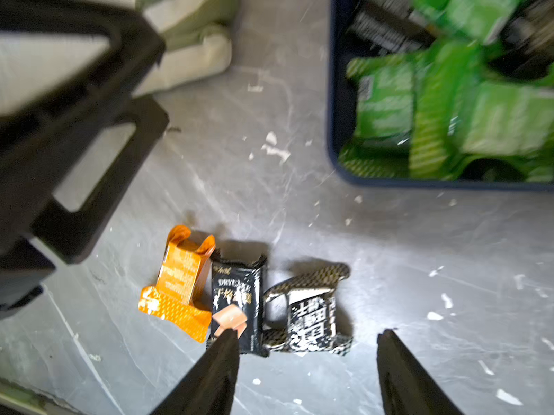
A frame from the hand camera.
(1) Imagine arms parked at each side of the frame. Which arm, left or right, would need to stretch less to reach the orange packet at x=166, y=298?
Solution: Left
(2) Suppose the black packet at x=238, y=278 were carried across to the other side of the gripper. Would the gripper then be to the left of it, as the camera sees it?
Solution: Yes
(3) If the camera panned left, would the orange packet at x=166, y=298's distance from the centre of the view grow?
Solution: No
